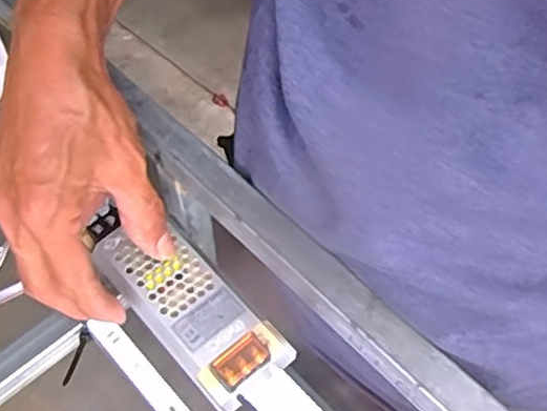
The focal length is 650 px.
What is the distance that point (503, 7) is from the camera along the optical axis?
214mm

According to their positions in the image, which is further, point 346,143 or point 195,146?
point 195,146

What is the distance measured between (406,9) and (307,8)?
5.8cm

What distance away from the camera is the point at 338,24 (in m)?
0.26

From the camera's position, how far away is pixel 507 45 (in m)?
0.22

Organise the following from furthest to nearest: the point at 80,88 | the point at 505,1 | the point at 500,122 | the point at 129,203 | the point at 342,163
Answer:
the point at 129,203 > the point at 80,88 > the point at 342,163 > the point at 500,122 > the point at 505,1

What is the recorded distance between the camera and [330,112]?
0.28 metres

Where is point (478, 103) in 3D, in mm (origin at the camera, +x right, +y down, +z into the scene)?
(73, -36, 244)

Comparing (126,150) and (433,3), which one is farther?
(126,150)

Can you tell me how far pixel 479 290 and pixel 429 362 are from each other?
0.138ft

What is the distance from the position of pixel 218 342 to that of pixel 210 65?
4.701ft

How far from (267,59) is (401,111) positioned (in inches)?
2.87

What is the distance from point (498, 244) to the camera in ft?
0.79

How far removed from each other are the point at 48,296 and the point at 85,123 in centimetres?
9.7

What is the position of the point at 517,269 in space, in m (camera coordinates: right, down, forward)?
(0.093, 0.025, 0.256)

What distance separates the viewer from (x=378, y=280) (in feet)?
0.94

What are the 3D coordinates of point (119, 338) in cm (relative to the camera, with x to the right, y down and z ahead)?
(-9.2, 7.9, 38.0)

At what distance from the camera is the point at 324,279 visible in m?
0.30

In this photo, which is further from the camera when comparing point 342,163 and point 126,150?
point 126,150

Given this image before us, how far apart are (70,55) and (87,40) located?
0.039 ft

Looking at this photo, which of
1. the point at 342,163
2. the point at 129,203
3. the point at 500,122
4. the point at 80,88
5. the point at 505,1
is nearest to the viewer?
the point at 505,1

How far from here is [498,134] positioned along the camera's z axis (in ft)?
0.80

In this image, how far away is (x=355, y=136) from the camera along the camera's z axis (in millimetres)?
270
